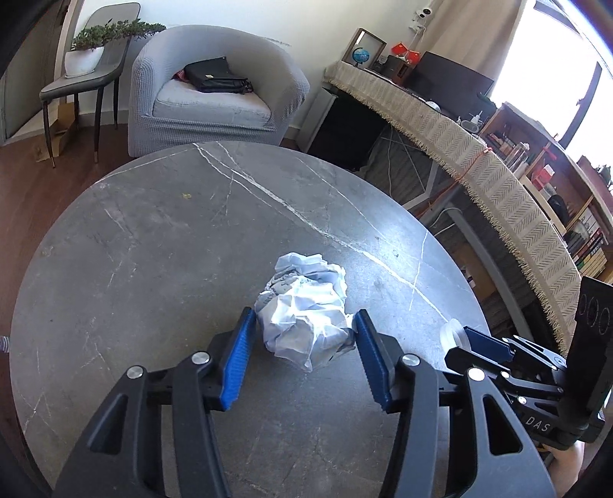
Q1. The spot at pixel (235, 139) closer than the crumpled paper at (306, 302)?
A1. No.

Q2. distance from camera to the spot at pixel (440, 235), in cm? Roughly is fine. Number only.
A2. 105

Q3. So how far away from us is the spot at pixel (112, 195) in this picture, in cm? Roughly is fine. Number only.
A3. 14

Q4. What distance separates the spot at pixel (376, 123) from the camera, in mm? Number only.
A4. 1352

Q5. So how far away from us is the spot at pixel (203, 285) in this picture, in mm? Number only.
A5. 136

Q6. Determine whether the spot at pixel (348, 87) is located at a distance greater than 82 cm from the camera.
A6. Yes.

